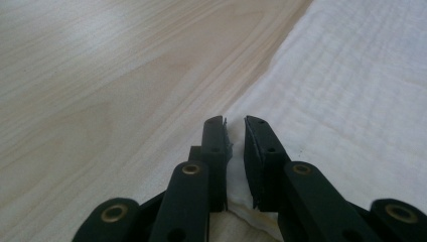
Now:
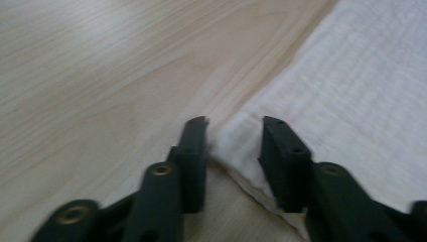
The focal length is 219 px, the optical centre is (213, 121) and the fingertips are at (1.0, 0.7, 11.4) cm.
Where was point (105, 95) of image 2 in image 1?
[81, 96]
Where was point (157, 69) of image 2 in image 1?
[134, 69]
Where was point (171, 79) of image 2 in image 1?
[147, 78]
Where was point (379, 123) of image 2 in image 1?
[359, 123]
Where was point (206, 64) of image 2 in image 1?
[183, 63]
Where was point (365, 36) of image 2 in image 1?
[338, 37]
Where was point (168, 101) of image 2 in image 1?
[143, 100]
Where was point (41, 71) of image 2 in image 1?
[21, 74]
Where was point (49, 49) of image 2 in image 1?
[28, 54]
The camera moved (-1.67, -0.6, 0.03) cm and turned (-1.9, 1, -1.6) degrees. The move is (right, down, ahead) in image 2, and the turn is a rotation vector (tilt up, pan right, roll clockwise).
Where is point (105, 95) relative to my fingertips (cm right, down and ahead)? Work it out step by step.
Same point in image 1: (81, 96)
Lens distortion: small
Without the rotation = (81, 96) rotated by (1.9, -1, 1.6) degrees = (76, 85)
Disparity in x = 76 - 105 = -29 px
Pixels from centre = 76 - 213 = -137 px
Depth = (focal length × move right - pixels from centre × move ahead) / disparity = (219 × (-1.67) - (-137) × 0.03) / (-29) = (-365.73 - (-4.11)) / (-29) = -361.62 / (-29) = 12.5 cm
Right of the camera = (x - centre x) × depth / focal length = (105 - 213) × 12.5 / 219 = -6.2 cm
Down from the camera = (y - centre y) × depth / focal length = (95 - 121) × 12.5 / 219 = -1.5 cm
Offset = (right, down, depth) - fingertips = (-6.2, -1.5, 12.5) - (1.0, 0.7, 11.4) = (-7.2, -2.2, 1.1) cm
Would the fingertips close on that exact spot? no
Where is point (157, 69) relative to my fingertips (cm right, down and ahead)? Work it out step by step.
Same point in image 1: (134, 69)
Lens distortion: small
Without the rotation = (134, 69) rotated by (1.9, -1, 1.6) degrees = (131, 59)
Disparity in x = 131 - 157 = -26 px
Pixels from centre = 131 - 213 = -82 px
Depth = (focal length × move right - pixels from centre × move ahead) / disparity = (219 × (-1.67) - (-82) × 0.03) / (-26) = (-365.73 - (-2.46)) / (-26) = -363.27 / (-26) = 14.0 cm
Right of the camera = (x - centre x) × depth / focal length = (157 - 213) × 14.0 / 219 = -3.6 cm
Down from the camera = (y - centre y) × depth / focal length = (69 - 121) × 14.0 / 219 = -3.3 cm
Offset = (right, down, depth) - fingertips = (-3.6, -3.3, 14.0) - (1.0, 0.7, 11.4) = (-4.6, -4.0, 2.6) cm
Would the fingertips close on that exact spot? no
